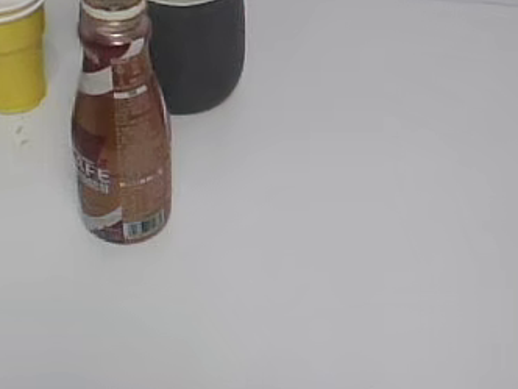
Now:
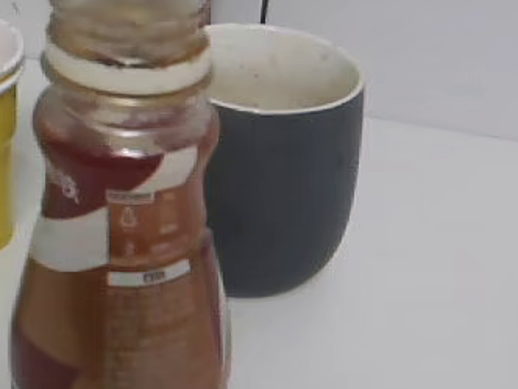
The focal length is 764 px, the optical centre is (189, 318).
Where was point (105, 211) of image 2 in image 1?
[110, 67]
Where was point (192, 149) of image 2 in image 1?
[142, 38]
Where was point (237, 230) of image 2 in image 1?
[177, 74]
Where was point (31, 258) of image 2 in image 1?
[80, 91]
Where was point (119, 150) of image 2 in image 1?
[113, 42]
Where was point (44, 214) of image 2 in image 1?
[84, 71]
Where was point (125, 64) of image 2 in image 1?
[113, 9]
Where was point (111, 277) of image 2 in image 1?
[115, 95]
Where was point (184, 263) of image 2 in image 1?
[144, 86]
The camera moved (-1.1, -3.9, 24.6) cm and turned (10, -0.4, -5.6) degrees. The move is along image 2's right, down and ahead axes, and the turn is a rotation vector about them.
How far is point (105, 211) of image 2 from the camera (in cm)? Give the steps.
Same point in image 1: (110, 67)
Lens distortion: small
Corrected for the turn = (110, 67) rotated by (-10, 0.4, 5.6) degrees = (136, 202)
Shift in x = 136 - 105 = 31 px
Pixels from centre = 136 - 189 = -53 px
Depth = (focal length · move right - pixels from centre · move ahead) / shift = (764 · (-1.1) - (-53) · 24.6) / 31 = (-840.4 - (-1303.8)) / 31 = 463.4 / 31 = 14.9 cm
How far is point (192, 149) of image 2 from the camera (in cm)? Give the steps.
Same point in image 1: (142, 38)
Lens distortion: small
Corrected for the turn = (142, 38) rotated by (-10, 0.4, 5.6) degrees = (169, 179)
Shift in y = 179 - 149 = 30 px
Pixels from centre = 179 - 318 = -139 px
Depth = (focal length · move down - pixels from centre · move ahead) / shift = (764 · (-3.9) - (-139) · 24.6) / 30 = (-2979.6 - (-3419.4)) / 30 = 439.8 / 30 = 14.7 cm
